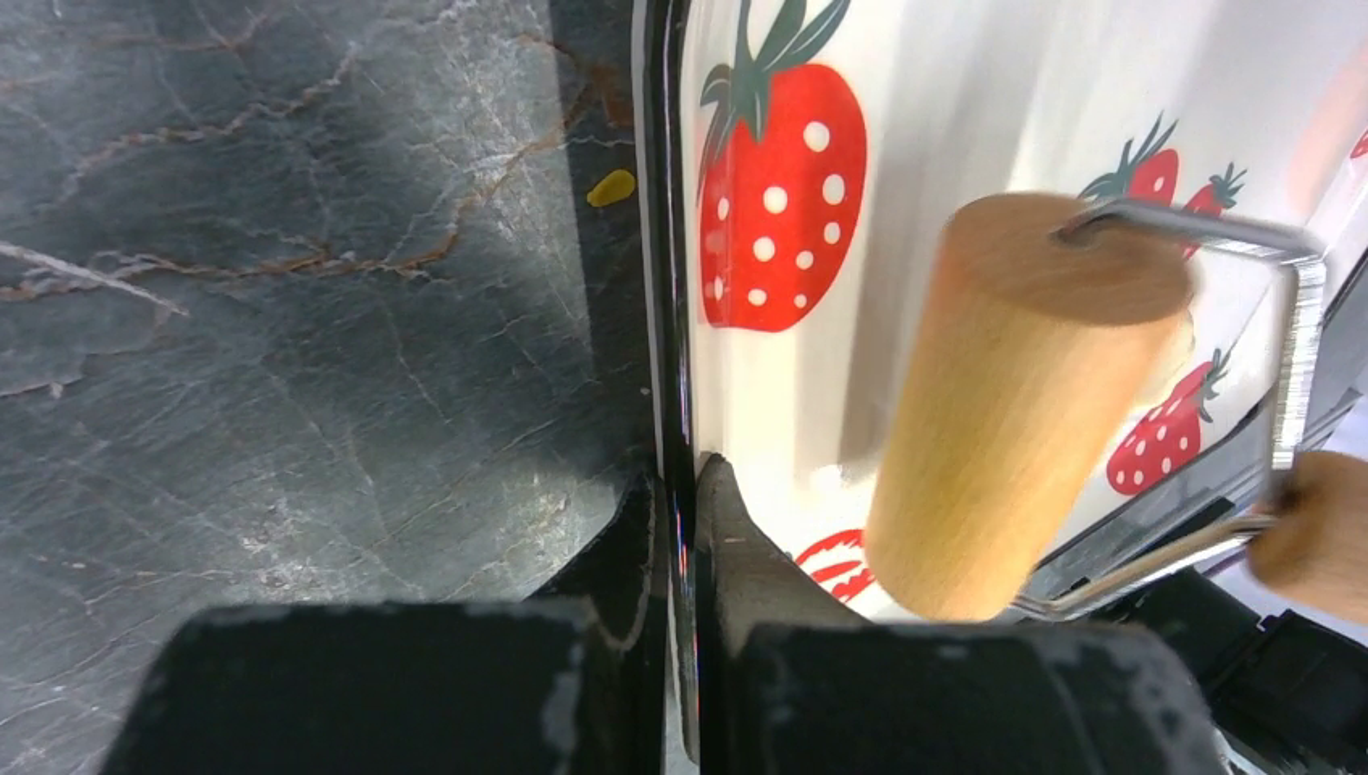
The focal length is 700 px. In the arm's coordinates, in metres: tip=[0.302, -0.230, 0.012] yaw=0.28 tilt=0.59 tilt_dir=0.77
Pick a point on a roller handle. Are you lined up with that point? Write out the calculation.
Roller handle: pixel (1309, 556)
Going straight down, the gripper lands at: (674, 463)
Gap right in the image ≈ 0.081 m
Gap up in the image ≈ 0.006 m (as if seen from straight overhead; perspective puts the point's pixel below the landing spot)
Image right, in the arm's axes = (cos(yaw), sin(yaw)) = (cos(0.28), sin(0.28)) = (0.961, 0.276)
Image up, in the arm's axes = (-sin(yaw), cos(yaw)) = (-0.276, 0.961)
Move = gap right × image right + gap up × image up = 0.081 × (0.961, 0.276) + 0.006 × (-0.276, 0.961) = (0.076, 0.028) m
New position = tip + move = (0.302, -0.230) + (0.076, 0.028) = (0.378, -0.202) m
Length of the move = √(0.076² + 0.028²) = 0.081 m
Lined up (within 0.02 m)? 0.081 ≥ 0.02, so no
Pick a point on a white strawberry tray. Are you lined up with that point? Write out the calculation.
White strawberry tray: pixel (876, 112)
Going straight down, the gripper lands at: (674, 463)
Gap right in the image ≈ 0.041 m
Gap up in the image ≈ 0.069 m
Image right, in the arm's axes = (cos(yaw), sin(yaw)) = (cos(0.28), sin(0.28)) = (0.961, 0.276)
Image up, in the arm's axes = (-sin(yaw), cos(yaw)) = (-0.276, 0.961)
Move = gap right × image right + gap up × image up = 0.041 × (0.961, 0.276) + 0.069 × (-0.276, 0.961) = (0.020, 0.078) m
New position = tip + move = (0.302, -0.230) + (0.020, 0.078) = (0.322, -0.152) m
Length of the move = √(0.020² + 0.078²) = 0.081 m
Lined up (within 0.02 m)? 0.081 ≥ 0.02, so no
